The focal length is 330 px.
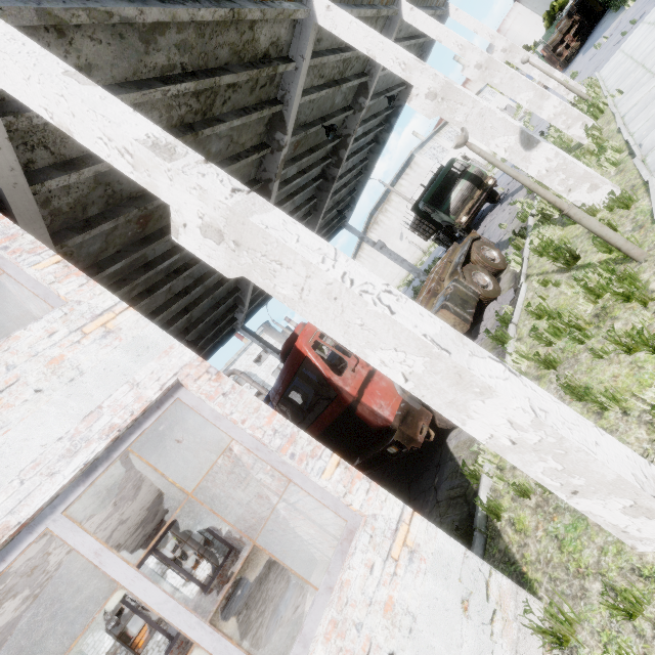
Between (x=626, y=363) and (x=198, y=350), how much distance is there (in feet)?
48.1

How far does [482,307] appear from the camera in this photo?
942 cm

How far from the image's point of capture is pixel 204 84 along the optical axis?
20.0ft

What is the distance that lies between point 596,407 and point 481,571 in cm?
243

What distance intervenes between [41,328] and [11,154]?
2.67 m

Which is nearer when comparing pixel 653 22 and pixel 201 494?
pixel 201 494

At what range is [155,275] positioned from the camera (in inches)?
376

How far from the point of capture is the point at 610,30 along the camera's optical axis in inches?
845

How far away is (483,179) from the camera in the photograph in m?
17.9

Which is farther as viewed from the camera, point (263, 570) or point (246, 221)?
point (263, 570)

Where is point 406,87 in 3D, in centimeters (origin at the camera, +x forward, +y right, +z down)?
(1817, 440, -1332)

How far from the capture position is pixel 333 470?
3148 mm

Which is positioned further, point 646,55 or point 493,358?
point 646,55

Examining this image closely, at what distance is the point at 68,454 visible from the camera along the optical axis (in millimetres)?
2525

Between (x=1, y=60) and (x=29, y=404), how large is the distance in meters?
2.79

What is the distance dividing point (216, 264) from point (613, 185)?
8.29 metres

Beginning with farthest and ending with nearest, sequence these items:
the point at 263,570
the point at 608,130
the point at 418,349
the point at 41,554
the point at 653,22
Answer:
the point at 653,22
the point at 608,130
the point at 263,570
the point at 41,554
the point at 418,349

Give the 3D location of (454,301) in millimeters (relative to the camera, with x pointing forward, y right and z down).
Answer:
(7992, 3109, -637)

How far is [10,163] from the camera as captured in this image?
13.3ft

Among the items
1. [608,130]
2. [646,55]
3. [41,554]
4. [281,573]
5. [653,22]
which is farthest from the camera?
[653,22]

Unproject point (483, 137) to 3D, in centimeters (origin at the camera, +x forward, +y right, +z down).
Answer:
(724, 345, -420)

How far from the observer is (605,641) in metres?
2.56

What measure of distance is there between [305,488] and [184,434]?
2.17 meters
